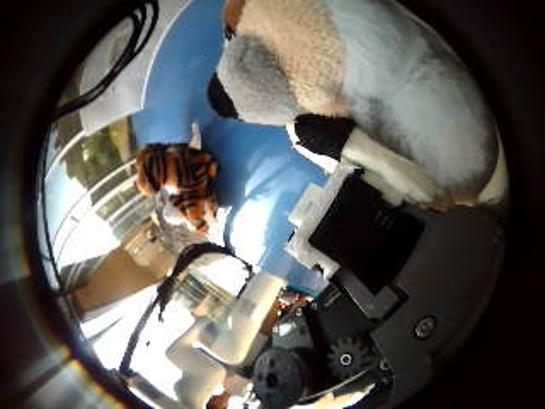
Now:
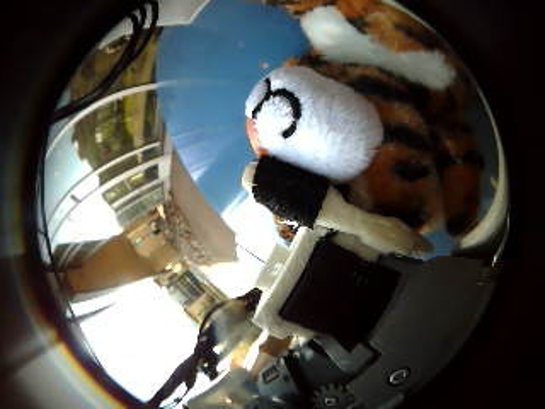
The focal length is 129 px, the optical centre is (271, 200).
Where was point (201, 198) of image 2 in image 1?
hidden
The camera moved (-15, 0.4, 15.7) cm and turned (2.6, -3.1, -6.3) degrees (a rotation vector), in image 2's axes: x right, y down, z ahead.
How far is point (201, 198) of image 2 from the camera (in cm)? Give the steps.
In image 1: hidden, so can't triangulate
Depth by eye ≈ 183.2 cm
